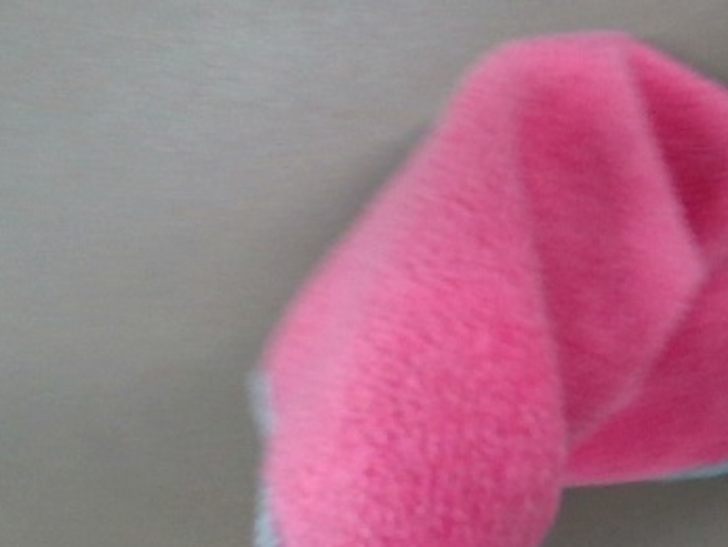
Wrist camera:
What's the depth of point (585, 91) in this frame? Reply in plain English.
17.3 centimetres, roughly.

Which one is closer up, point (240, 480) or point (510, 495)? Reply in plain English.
point (510, 495)

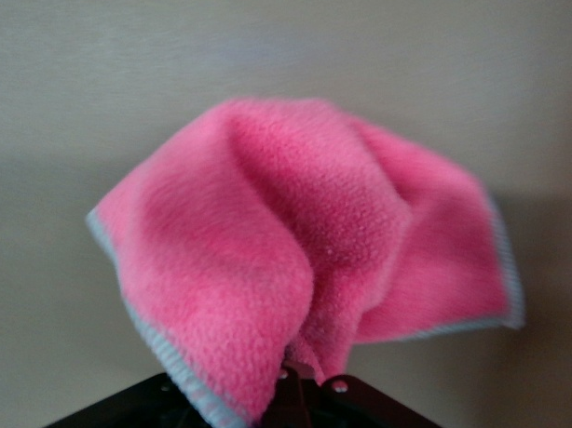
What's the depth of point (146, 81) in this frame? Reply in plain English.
15.7 centimetres, roughly.

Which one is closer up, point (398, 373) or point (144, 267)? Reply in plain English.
point (144, 267)

